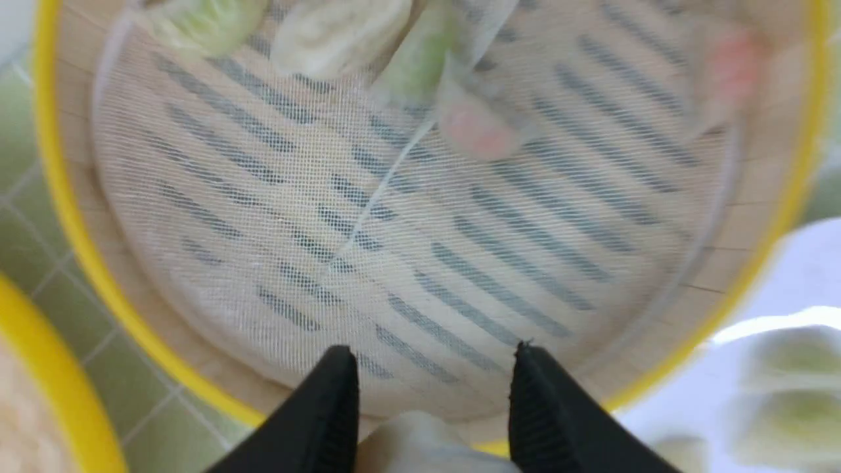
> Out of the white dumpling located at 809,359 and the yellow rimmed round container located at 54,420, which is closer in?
yellow rimmed round container
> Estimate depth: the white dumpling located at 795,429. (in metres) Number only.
0.244
